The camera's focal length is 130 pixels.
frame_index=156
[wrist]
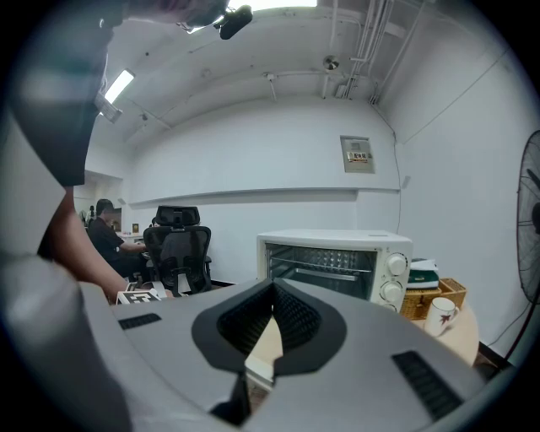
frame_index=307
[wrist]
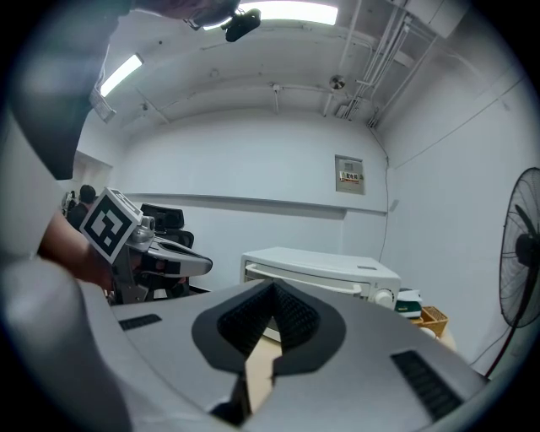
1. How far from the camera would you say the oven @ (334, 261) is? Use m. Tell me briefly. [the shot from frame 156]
Looks like 0.52 metres.
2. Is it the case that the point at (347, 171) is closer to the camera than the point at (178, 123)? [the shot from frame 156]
yes
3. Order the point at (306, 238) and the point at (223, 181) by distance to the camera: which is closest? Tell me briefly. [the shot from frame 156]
The point at (306, 238) is nearer the lens.
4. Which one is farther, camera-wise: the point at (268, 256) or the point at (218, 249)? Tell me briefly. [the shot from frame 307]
The more distant is the point at (218, 249).
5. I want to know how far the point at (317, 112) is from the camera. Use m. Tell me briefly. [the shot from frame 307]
Its depth is about 1.75 metres.
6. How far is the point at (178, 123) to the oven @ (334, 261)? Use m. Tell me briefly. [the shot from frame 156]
Just about 3.51 metres.
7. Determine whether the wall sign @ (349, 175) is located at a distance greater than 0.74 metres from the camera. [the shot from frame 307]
yes
